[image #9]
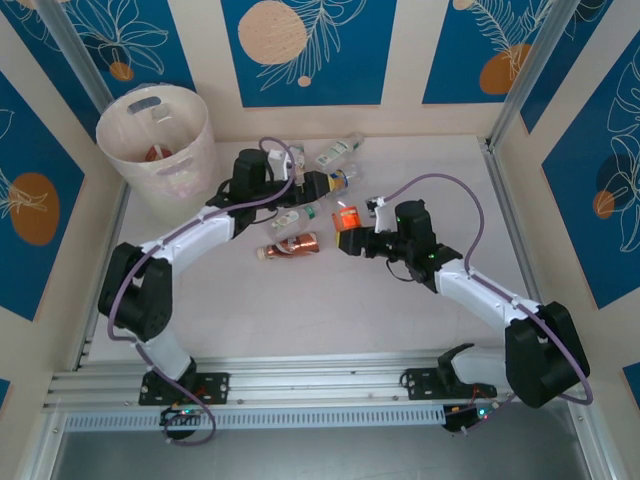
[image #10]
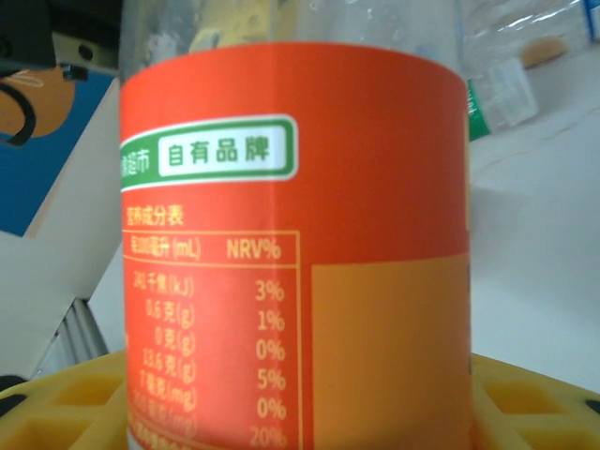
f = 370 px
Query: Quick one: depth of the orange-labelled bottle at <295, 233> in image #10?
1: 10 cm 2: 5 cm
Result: 2
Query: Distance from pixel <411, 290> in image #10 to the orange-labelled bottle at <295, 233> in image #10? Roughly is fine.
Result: 2 cm
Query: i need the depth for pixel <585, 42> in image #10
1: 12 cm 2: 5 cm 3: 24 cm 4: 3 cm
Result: 3
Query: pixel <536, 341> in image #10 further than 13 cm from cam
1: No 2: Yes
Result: 2
